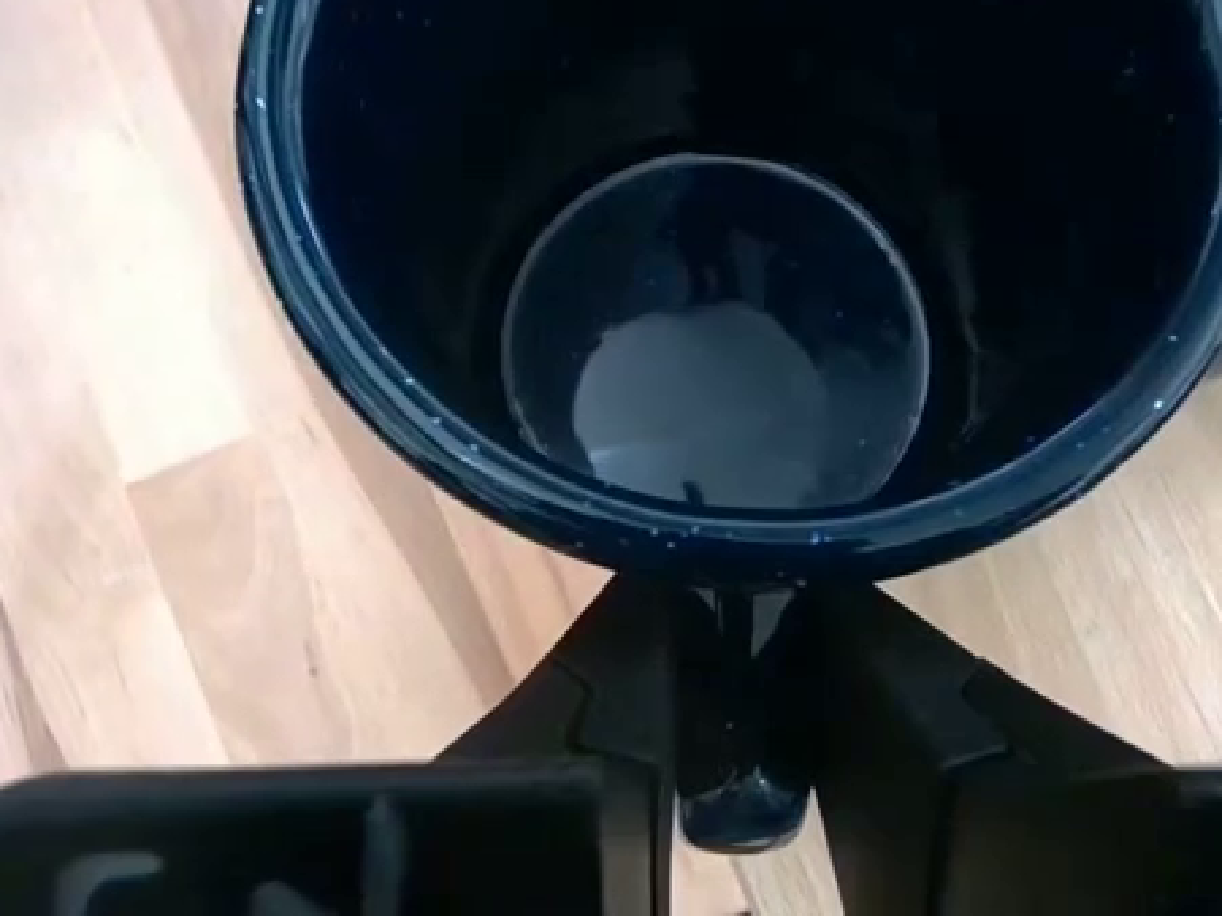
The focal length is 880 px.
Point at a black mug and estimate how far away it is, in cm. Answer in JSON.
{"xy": [732, 239], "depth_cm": 13.5}
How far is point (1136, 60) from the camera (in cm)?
9.4
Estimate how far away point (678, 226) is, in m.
0.135
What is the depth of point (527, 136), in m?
0.125
